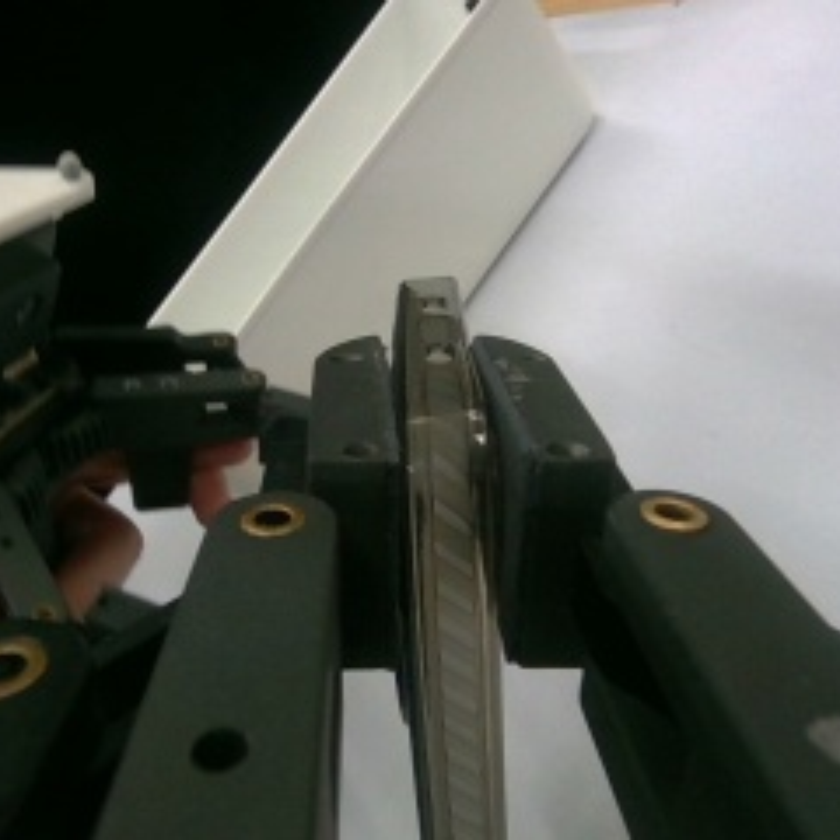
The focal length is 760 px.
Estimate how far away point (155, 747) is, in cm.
5.0
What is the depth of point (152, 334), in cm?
23.3
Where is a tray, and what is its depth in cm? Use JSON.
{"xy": [404, 194], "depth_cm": 33.6}
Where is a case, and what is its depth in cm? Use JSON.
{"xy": [446, 698], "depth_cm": 8.9}
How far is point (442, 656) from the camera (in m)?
0.088
